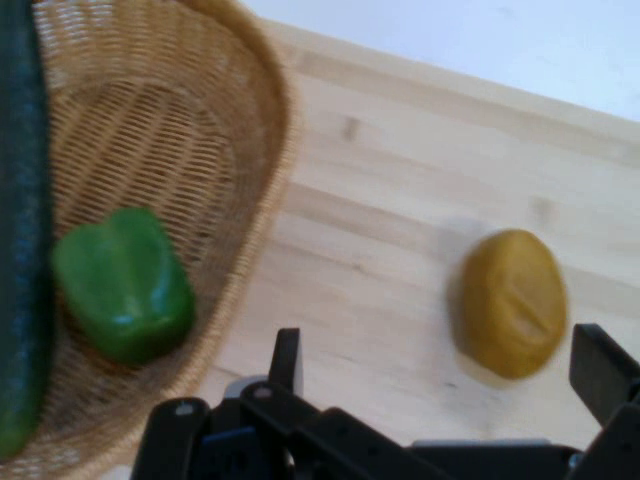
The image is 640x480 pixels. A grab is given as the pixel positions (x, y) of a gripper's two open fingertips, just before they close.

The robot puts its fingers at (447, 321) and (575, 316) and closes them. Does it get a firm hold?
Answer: Yes

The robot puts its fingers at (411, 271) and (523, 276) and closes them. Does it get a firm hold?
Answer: No

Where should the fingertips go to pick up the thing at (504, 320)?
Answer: [[444, 269], [571, 346]]

